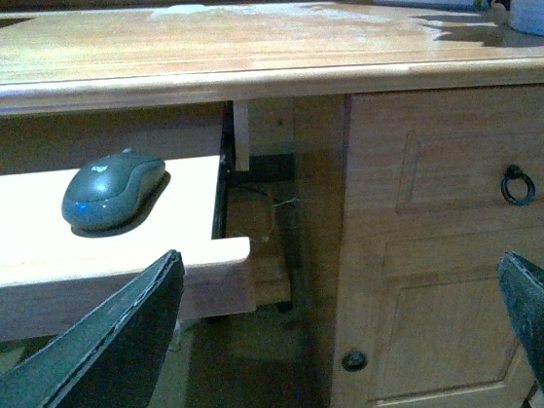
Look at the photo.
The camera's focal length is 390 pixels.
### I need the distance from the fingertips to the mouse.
That's about 22.2 cm.

